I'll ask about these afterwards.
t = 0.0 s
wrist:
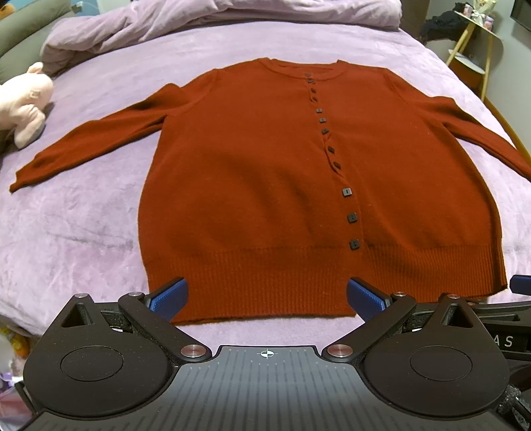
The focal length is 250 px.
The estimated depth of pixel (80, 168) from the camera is three hundred twenty-six millimetres.
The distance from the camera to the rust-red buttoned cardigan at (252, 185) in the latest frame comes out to two hundred sixty-nine millimetres.
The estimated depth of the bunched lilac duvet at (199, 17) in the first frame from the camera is six hundred seventy-one millimetres.
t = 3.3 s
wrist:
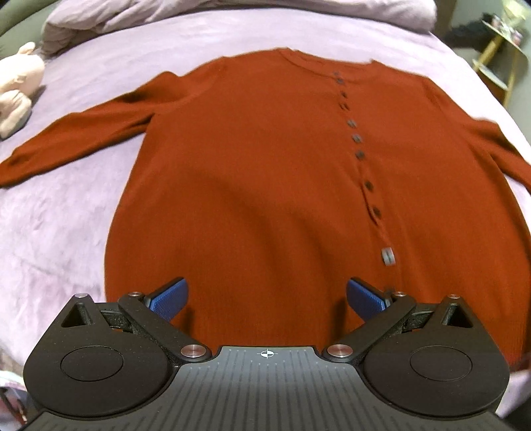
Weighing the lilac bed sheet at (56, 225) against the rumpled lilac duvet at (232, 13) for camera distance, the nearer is the lilac bed sheet.
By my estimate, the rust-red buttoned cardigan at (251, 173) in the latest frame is two hundred seventeen millimetres from the camera.
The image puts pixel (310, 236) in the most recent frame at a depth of one hundred eighty-four millimetres.
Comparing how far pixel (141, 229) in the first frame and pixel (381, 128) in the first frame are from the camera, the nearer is pixel (141, 229) in the first frame.
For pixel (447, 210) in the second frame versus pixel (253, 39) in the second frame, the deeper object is pixel (253, 39) in the second frame.
